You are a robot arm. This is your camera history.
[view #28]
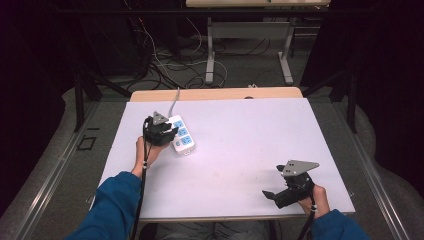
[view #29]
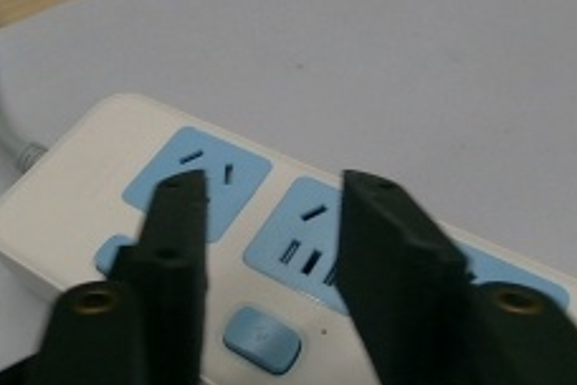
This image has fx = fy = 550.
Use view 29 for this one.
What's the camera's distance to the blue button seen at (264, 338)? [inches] 5.2
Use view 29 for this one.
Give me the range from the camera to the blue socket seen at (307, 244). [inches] 5.8
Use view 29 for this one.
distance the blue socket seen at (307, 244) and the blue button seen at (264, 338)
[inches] 1.1
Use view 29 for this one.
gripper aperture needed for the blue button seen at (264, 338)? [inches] 0.5
